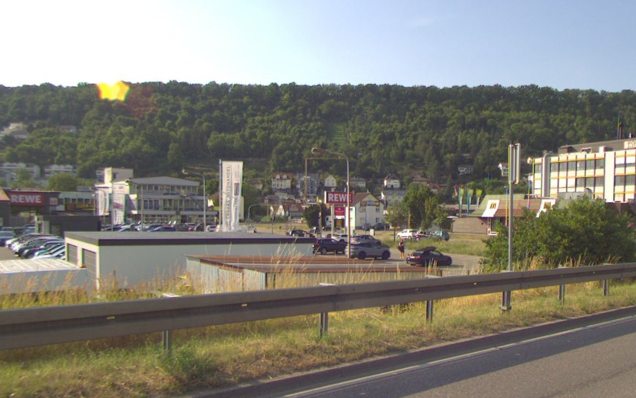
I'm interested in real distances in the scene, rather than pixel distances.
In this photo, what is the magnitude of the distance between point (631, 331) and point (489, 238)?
34.0ft

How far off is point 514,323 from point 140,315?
5448 millimetres

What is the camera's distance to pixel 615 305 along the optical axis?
33.3ft

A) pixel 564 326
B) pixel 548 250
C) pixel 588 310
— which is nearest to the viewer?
pixel 564 326

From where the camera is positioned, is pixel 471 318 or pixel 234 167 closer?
pixel 471 318

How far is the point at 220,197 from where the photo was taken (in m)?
32.7

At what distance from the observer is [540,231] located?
17.0 m

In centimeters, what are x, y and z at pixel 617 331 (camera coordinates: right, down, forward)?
(454, 193, 805)

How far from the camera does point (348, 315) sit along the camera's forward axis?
8944 mm

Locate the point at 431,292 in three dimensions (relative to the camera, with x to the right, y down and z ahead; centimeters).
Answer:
(155, 123, 743)

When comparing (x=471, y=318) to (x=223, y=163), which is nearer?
(x=471, y=318)

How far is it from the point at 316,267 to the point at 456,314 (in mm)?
6490

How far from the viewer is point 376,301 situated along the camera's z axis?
679cm

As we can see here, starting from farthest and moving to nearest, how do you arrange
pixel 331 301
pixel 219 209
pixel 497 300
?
pixel 219 209, pixel 497 300, pixel 331 301

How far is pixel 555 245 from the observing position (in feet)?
53.1

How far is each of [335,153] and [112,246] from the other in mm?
8564

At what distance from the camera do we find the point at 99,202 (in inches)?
2591

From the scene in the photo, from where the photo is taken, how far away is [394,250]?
6321cm

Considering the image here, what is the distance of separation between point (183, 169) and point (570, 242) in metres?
23.4

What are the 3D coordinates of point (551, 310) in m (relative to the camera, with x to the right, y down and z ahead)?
(3.98, 1.82, 9.12)

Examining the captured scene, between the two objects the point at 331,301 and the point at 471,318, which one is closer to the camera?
the point at 331,301

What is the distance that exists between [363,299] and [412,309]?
3.41m

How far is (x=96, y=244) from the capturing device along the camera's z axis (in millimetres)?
19902
